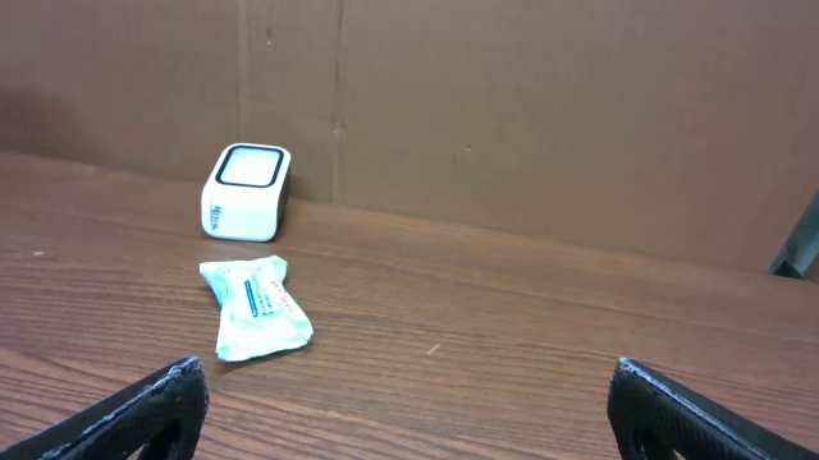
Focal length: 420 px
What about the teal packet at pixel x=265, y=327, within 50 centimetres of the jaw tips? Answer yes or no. Yes.
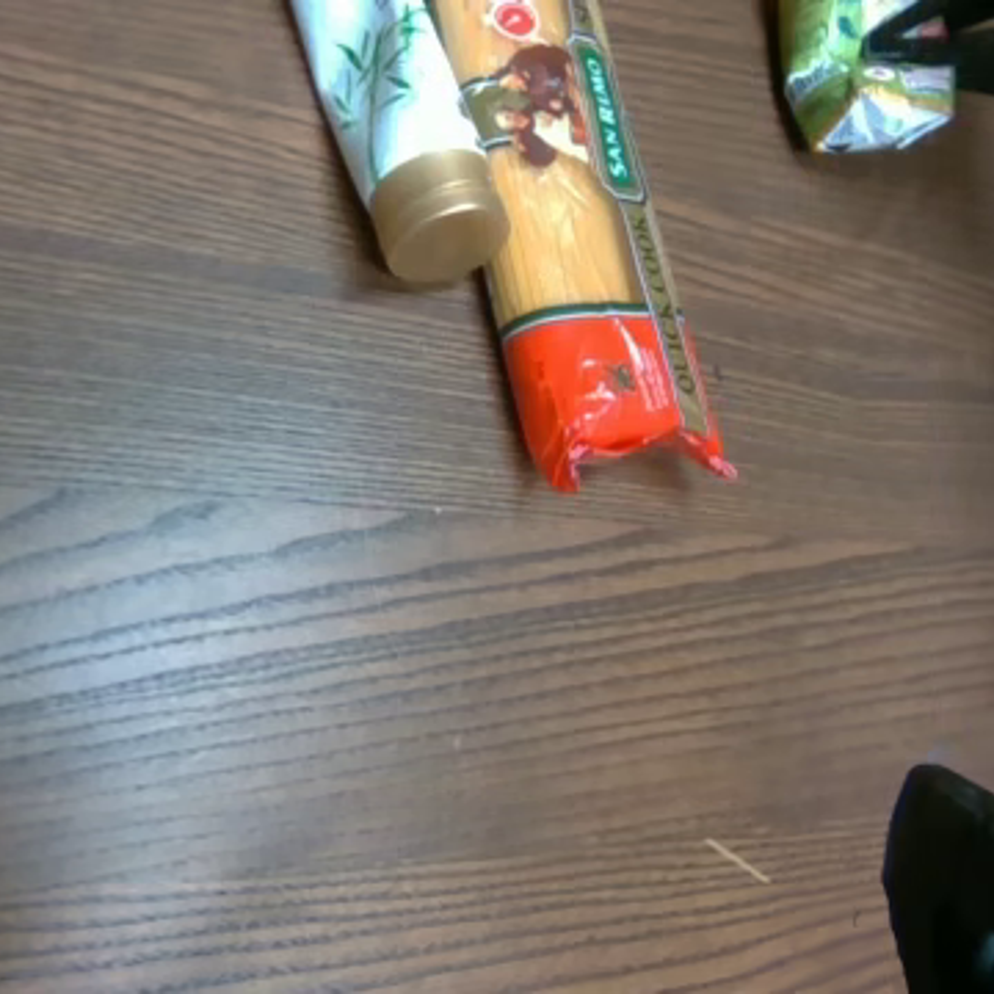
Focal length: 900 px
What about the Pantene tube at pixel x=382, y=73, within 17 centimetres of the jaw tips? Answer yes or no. No.
